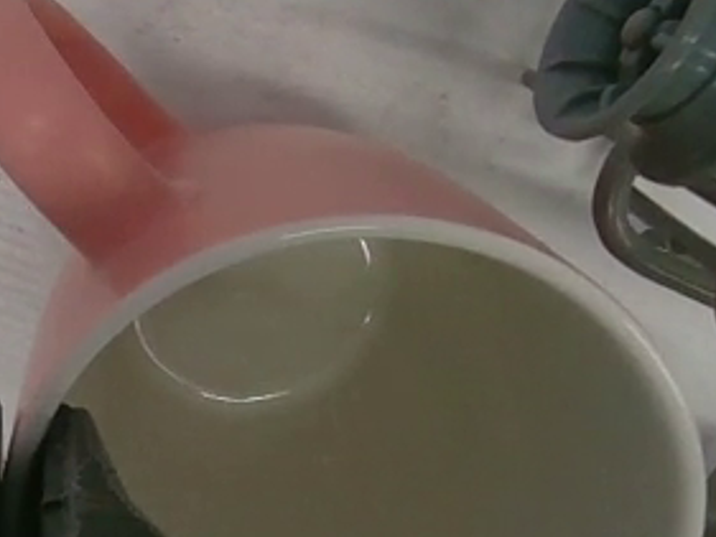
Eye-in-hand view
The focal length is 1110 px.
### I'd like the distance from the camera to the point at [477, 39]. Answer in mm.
221 millimetres

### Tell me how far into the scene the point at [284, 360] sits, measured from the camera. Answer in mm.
228 millimetres

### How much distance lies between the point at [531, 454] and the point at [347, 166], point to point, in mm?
54 millimetres

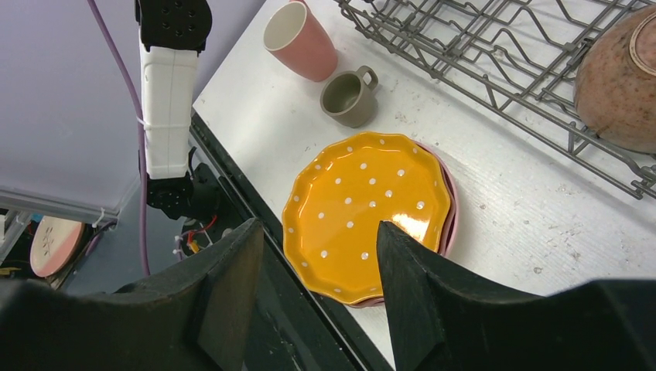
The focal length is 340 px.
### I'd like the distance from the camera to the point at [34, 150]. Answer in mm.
643 millimetres

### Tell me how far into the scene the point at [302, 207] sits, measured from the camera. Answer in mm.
423 millimetres

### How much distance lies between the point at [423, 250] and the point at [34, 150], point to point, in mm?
807 millimetres

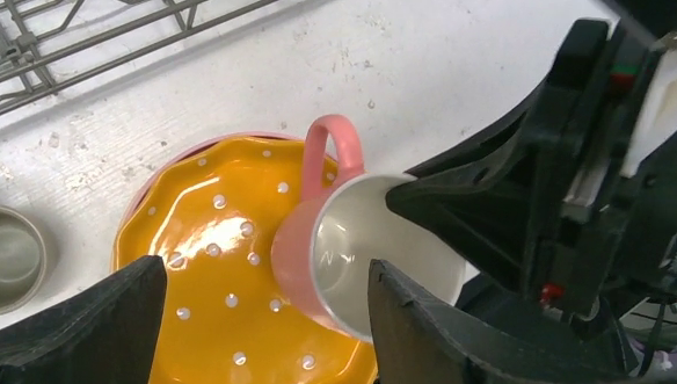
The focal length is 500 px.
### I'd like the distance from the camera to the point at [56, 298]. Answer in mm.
332 millimetres

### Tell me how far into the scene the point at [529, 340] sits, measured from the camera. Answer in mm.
477 millimetres

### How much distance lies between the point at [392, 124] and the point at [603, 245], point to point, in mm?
288 millimetres

